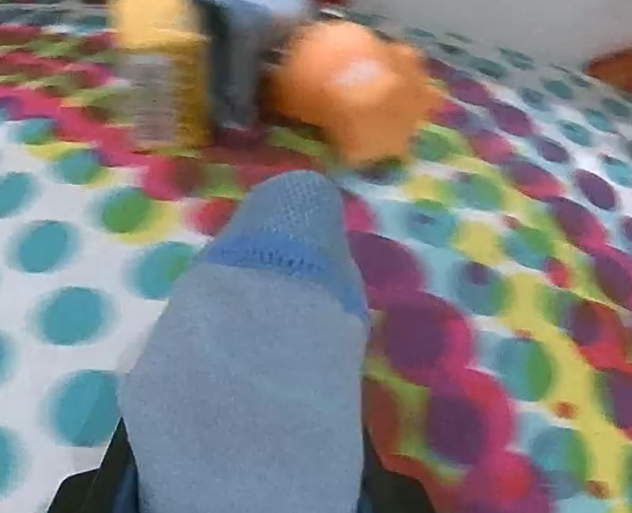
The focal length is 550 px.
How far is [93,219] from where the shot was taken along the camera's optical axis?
187 millimetres

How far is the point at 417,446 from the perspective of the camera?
0.483ft

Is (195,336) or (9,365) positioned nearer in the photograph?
(195,336)

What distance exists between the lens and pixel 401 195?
8.59 inches

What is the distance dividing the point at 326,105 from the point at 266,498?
15.7 cm

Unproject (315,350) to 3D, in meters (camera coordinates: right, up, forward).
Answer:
(0.000, -0.016, 0.092)

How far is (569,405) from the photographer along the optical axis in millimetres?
163

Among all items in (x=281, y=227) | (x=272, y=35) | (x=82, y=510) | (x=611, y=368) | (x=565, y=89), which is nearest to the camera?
(x=82, y=510)

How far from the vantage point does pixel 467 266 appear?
19.7 centimetres

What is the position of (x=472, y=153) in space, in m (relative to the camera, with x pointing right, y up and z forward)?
(0.074, 0.048, 0.247)

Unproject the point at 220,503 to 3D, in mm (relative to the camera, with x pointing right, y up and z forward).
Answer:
(-15, -41, 85)

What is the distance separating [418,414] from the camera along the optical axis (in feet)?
0.505

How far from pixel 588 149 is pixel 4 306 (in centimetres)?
28.4

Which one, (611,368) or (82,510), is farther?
(611,368)

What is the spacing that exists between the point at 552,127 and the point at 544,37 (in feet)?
0.323

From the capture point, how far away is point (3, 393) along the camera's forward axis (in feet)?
0.450

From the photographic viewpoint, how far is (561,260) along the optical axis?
0.681 feet

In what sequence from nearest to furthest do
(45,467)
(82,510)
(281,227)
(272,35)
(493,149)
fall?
(82,510) → (281,227) → (45,467) → (272,35) → (493,149)

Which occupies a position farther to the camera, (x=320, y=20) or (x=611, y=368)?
(x=320, y=20)

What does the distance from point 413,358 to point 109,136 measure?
155mm

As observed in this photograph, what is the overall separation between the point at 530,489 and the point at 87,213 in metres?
0.175

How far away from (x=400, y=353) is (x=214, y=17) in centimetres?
13.2

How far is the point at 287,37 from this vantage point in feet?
0.721
